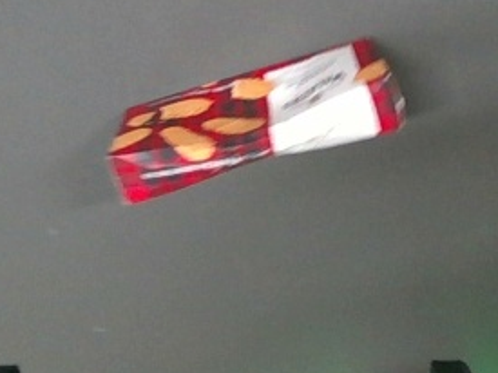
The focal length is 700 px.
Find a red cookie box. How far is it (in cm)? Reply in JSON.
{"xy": [254, 120], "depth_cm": 51.8}
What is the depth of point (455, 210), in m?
0.638
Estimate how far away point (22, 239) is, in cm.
64.4
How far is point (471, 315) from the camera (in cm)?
68.2
